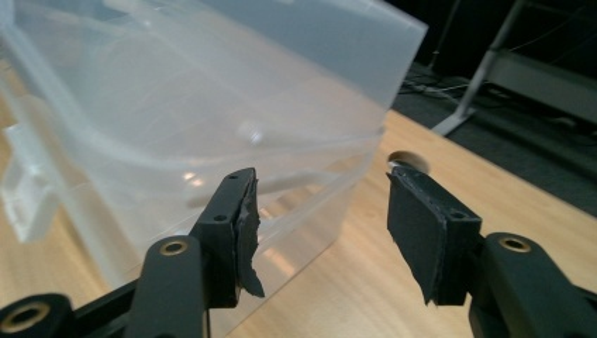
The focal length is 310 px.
Question: Tell me how far into the scene point 473,88 sits, measured from the camera. A rough figure will do.
Answer: 146 cm

Question: Which is further off, point 401,117 or point 273,292?
Answer: point 401,117

Question: Could you work out the distance between point 473,88 and point 561,195? A rough figure will do.
Answer: 59 cm

Question: What depth would a depth sensor at the camera report for point 354,189? A rough figure will do.
Answer: 31 cm

Question: Would point 332,262 be farther from the viewpoint than point 561,195?
Answer: no

Question: Say the depth of point 508,306. A rough figure will do.
Answer: 6 cm

Question: How far is point 354,189 from point 332,262? A rough figure will do.
Answer: 8 cm

